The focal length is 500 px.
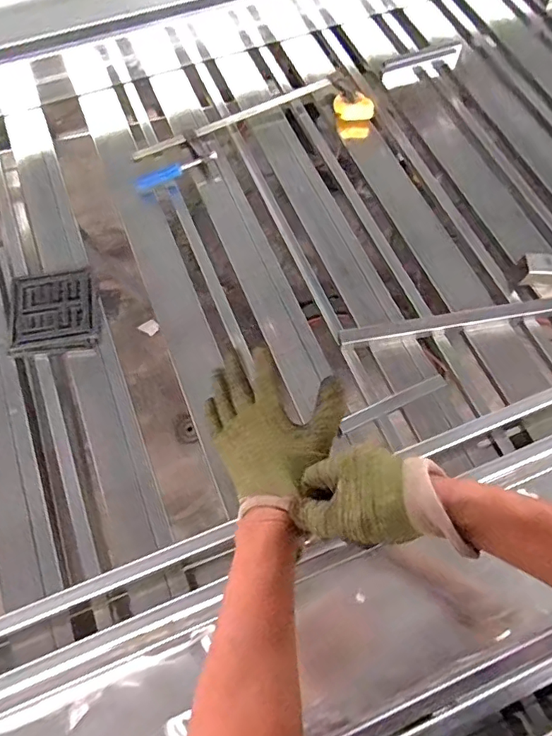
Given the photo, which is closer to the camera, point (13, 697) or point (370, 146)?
point (13, 697)

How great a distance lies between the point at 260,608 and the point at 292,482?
121mm

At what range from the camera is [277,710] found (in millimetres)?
390

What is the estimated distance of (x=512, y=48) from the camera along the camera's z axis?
1210mm

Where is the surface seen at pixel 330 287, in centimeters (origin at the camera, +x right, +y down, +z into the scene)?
(9.9, -14.6, 91.6)

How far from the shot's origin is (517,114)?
115.0 centimetres

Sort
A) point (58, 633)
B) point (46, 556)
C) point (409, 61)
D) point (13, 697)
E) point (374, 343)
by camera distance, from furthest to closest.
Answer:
point (409, 61)
point (374, 343)
point (46, 556)
point (58, 633)
point (13, 697)

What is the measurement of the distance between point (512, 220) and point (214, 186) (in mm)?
590

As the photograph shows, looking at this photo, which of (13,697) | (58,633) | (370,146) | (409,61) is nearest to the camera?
(13,697)

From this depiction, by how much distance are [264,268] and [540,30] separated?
986 millimetres

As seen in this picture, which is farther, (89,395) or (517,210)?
(517,210)

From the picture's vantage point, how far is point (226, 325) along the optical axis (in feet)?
2.924

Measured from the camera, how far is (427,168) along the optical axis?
3.427 ft

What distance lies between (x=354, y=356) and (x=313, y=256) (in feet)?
0.714

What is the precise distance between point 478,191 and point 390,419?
527 mm

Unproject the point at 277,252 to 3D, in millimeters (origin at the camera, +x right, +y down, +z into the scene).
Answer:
(3, -217, 947)

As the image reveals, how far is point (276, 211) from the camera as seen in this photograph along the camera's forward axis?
0.995 meters

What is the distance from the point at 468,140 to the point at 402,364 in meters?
0.560

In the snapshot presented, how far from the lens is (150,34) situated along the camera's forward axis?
1224mm

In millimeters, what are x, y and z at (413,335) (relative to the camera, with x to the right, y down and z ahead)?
(235, -55, 864)

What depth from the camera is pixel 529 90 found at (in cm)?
113.9

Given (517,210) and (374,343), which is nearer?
(374,343)

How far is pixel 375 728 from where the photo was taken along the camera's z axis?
56.1 cm
